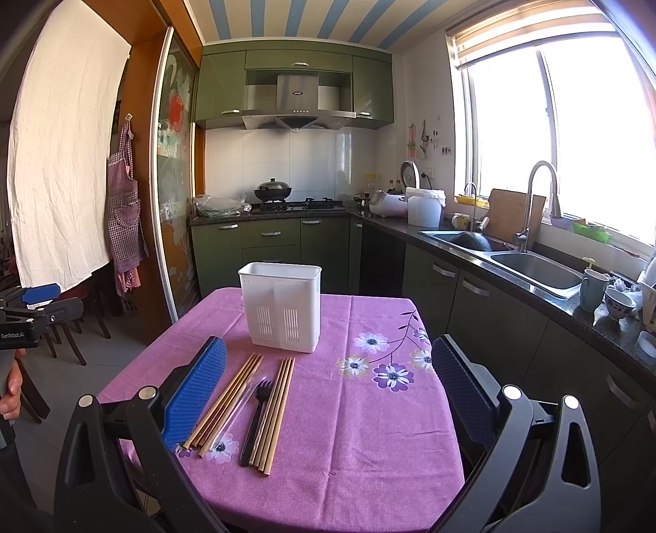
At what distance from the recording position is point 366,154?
7.892 ft

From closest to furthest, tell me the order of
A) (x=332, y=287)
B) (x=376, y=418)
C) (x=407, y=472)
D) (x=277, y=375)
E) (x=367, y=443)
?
(x=407, y=472)
(x=367, y=443)
(x=376, y=418)
(x=277, y=375)
(x=332, y=287)

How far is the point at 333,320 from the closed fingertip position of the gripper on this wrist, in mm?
461

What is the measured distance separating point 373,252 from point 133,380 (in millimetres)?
1455

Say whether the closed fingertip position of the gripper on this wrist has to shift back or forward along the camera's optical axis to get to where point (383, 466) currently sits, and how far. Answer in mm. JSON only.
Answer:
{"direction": "forward", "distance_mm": 109}

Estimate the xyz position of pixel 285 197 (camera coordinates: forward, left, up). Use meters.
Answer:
(2.054, 0.342, 0.616)

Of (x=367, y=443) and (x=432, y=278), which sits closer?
(x=367, y=443)

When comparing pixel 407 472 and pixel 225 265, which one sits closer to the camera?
pixel 407 472

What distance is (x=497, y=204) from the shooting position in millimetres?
1134

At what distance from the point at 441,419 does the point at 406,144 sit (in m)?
2.200

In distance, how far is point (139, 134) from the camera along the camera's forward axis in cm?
99.7

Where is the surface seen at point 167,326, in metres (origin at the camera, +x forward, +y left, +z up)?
(1.382, 1.024, -0.361)

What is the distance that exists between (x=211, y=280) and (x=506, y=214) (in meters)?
2.127

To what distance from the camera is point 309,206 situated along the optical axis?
6.882 feet

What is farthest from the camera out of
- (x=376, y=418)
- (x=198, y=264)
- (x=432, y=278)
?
(x=198, y=264)

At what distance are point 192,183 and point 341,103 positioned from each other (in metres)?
1.574

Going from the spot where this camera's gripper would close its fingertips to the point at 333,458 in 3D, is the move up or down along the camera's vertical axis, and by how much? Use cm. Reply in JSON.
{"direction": "down", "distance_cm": 20.0}

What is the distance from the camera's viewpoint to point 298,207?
6.927 feet

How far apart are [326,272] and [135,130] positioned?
5.931ft

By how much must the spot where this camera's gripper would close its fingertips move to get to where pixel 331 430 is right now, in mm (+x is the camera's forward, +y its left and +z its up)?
(170, -7, -185)

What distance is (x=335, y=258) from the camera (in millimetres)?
2104

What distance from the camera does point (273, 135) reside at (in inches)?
84.53

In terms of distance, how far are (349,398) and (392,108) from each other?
93.13 inches

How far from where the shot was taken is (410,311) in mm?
620

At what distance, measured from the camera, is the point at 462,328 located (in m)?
0.806

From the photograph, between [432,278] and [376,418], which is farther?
[432,278]

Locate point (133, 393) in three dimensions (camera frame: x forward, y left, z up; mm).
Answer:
(309, 339, -216)
